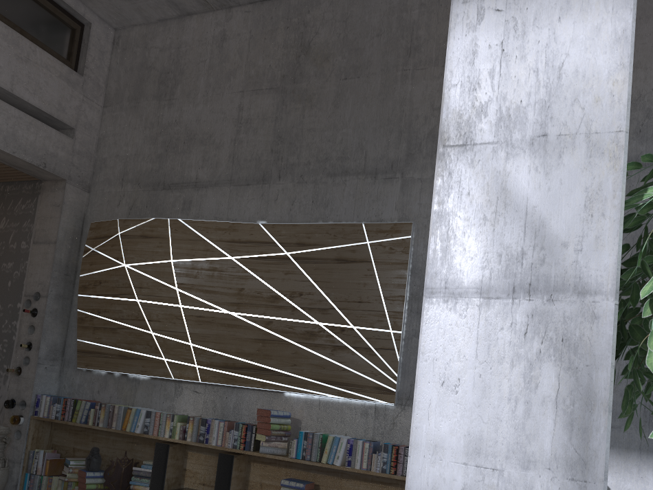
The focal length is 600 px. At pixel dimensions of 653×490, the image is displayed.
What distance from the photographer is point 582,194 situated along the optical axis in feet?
4.29

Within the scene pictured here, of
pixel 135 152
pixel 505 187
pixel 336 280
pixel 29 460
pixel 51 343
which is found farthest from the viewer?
pixel 135 152

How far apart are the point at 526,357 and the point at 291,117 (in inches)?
193

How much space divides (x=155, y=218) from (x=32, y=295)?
1.63 meters

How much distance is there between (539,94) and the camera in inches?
55.4

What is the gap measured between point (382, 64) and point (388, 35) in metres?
0.27

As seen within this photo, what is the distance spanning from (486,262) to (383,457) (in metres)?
3.42

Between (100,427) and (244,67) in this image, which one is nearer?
(100,427)

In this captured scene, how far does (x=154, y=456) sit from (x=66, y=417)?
3.71 ft

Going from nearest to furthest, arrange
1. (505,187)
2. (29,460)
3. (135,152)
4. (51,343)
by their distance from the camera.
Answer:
(505,187), (29,460), (51,343), (135,152)

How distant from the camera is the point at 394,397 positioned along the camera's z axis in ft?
15.6

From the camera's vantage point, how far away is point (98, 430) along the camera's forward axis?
585 centimetres

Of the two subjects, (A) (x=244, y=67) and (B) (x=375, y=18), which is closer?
(B) (x=375, y=18)

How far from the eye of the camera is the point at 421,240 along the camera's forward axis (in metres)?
5.04

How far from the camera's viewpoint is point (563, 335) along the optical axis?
1.24 m

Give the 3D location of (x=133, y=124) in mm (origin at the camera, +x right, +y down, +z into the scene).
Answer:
(-2073, -1278, 6704)

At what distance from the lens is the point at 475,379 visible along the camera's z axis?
1288mm

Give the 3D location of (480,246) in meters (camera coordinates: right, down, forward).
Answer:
(0.35, 0.00, 1.36)

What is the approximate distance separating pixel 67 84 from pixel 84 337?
8.58 feet

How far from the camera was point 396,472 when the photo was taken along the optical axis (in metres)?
4.35

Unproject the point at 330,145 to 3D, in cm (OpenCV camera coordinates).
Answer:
(3, -89, 564)

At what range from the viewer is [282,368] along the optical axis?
515 centimetres

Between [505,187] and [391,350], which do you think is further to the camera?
[391,350]
